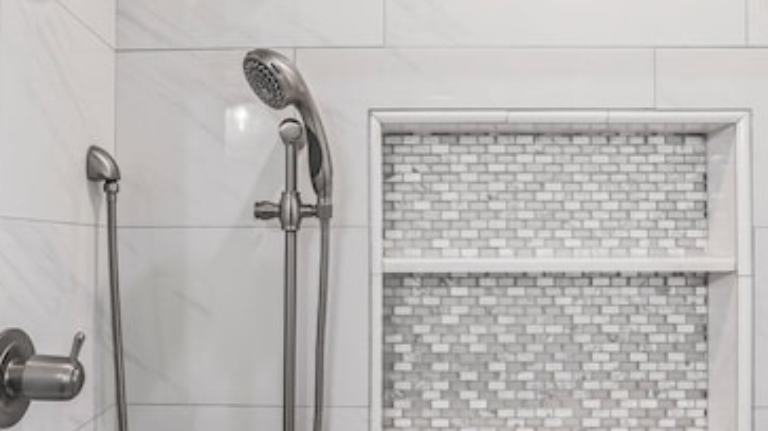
depth to the recessed wall niche at (561, 288) = 5 ft
measured distance point (635, 144) to the recessed wall niche at (561, 288) = 1 ft
point (625, 7) to point (546, 336) straight line = 2 ft
